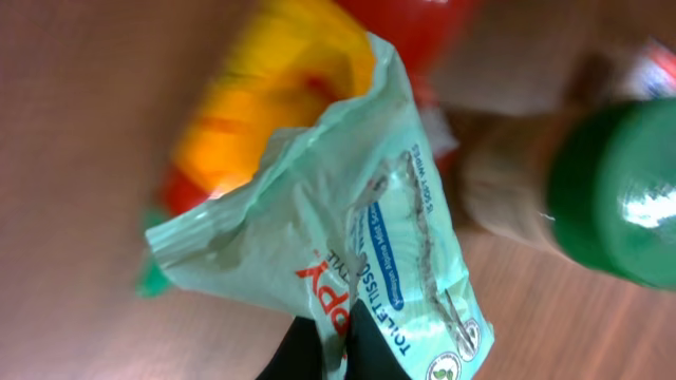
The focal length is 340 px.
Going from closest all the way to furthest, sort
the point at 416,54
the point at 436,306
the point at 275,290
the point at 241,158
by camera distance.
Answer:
the point at 275,290 < the point at 436,306 < the point at 241,158 < the point at 416,54

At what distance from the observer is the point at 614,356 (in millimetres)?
219

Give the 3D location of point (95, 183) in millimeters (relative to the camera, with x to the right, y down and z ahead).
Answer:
(-109, -3, 154)

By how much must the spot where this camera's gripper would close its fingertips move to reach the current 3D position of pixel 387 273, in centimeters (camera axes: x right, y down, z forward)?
(1.5, -1.0, 0.6)

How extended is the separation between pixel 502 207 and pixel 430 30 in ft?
0.32

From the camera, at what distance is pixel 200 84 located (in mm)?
158

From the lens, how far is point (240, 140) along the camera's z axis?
0.500ft

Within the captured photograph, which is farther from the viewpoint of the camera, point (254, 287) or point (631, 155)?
point (631, 155)

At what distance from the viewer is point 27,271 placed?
6.08 inches

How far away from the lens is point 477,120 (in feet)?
0.61

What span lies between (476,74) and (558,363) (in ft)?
0.60

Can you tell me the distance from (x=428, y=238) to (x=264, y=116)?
0.09 metres

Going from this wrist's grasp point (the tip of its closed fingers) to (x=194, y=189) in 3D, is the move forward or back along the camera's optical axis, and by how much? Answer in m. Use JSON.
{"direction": "forward", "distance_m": 0.060}

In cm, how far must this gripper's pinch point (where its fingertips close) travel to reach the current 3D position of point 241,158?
8.6

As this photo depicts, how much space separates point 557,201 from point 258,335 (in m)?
0.15

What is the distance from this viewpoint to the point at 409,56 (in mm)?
175

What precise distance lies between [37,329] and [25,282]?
0.02 meters

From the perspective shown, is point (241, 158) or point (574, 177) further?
point (241, 158)

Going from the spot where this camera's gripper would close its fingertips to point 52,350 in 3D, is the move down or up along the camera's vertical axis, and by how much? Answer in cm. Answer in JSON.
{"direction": "down", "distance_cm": 4.2}

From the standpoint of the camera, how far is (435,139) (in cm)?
18.1

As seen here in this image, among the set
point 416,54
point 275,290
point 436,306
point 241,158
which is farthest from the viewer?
point 416,54

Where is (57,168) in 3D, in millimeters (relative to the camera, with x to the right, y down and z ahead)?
(-124, -9, 151)

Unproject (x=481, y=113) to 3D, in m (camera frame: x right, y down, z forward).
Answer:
(0.079, -0.041, 0.185)

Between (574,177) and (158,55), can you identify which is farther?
(158,55)

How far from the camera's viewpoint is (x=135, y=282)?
0.533 feet

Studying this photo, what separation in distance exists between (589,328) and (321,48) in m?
0.23

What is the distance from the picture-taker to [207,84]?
0.16 metres
